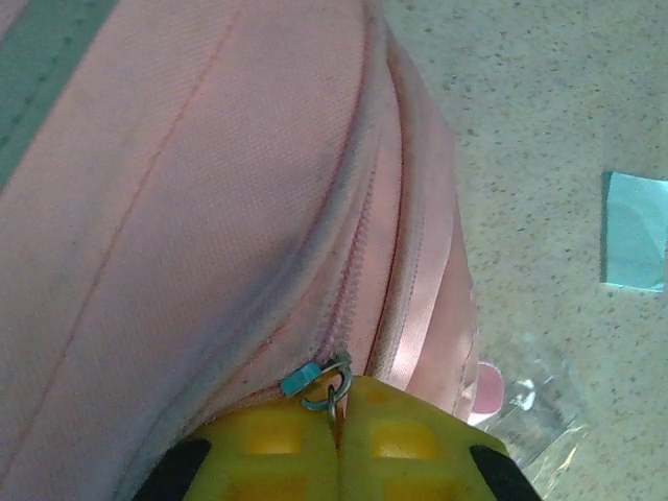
(1) Is pixel (330,459) more in the foreground than the card at (635,232)?
[A] No
[B] Yes
Solution: [B] Yes
(2) Is pixel (125,408) nearer the camera than pixel (602,310), or is it the reverse?
[A] pixel (602,310)
[B] pixel (125,408)
Solution: [B] pixel (125,408)
(3) distance from camera to pixel (590,218)?
[A] 269mm
[B] 478mm
[C] 848mm
Solution: [A] 269mm
(4) Depth of pixel (293,184) from the viewer?
[A] 72mm
[B] 116mm
[C] 186mm
Solution: [A] 72mm
